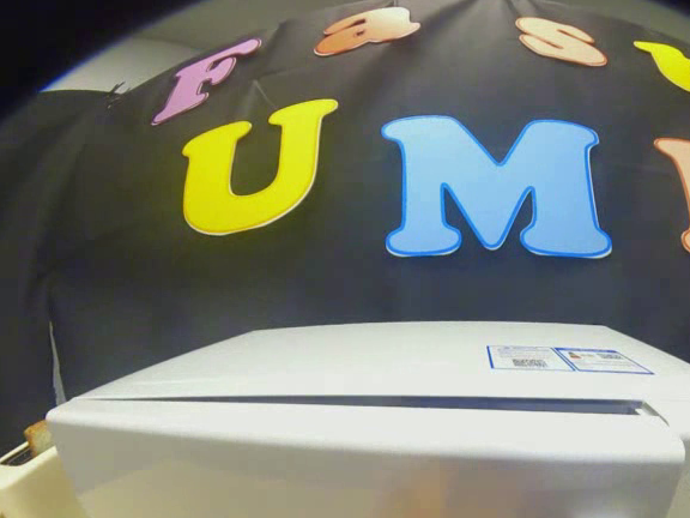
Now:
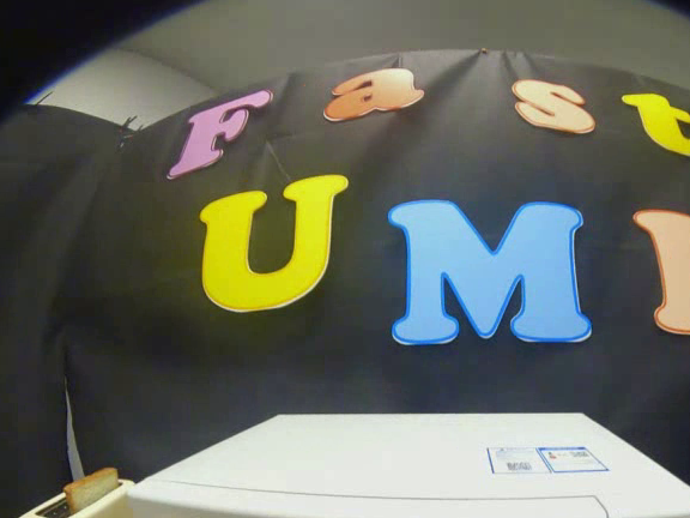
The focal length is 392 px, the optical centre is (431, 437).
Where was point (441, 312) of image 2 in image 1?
[441, 222]
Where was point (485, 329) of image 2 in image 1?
[491, 240]
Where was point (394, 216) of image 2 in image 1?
[388, 131]
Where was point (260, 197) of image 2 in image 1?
[245, 126]
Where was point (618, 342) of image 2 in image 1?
[642, 264]
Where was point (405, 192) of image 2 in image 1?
[400, 111]
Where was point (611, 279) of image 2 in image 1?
[632, 199]
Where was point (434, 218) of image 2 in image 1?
[432, 131]
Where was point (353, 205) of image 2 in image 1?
[344, 127]
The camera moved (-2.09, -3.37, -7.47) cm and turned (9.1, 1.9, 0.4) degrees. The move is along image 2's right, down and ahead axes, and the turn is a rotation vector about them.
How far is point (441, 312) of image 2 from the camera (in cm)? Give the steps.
In image 1: (441, 222)
Lens distortion: too large to triangulate
Estimated depth ≈ 61.7 cm
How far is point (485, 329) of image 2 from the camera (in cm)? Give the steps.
In image 1: (491, 240)
Lens distortion: too large to triangulate
Estimated depth ≈ 61.9 cm
